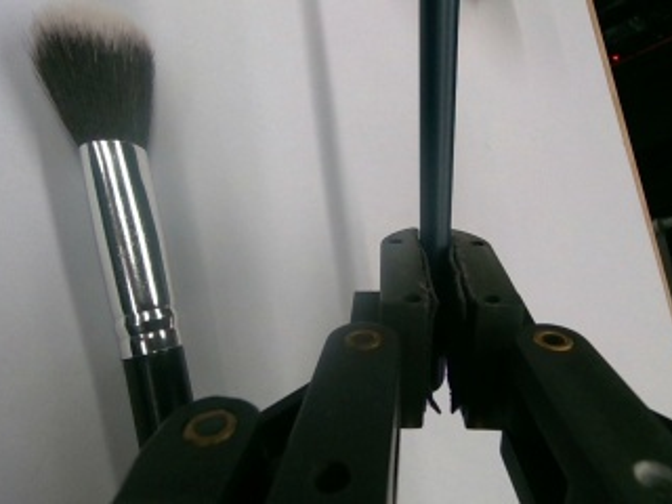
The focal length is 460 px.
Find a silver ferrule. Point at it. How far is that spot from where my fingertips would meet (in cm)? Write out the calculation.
Where the fingertips would meet: pixel (428, 278), depth ~ 11.2 cm
Silver ferrule: pixel (116, 160), depth ~ 9.6 cm
Ahead = object depth - fingertip depth = 9.6 - 11.2 = -1.6 cm
Right of the fingertips ~ -6.7 cm
Down from the fingertips ~ -2.6 cm
Total distance = sqrt(ahead**2 + right**2 + down**2) = sqrt((-1.6)**2 + (-6.7)**2 + (-2.6)**2) = 7.4 cm
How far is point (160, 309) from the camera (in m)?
0.097
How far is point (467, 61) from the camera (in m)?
0.234
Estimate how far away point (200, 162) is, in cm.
12.3
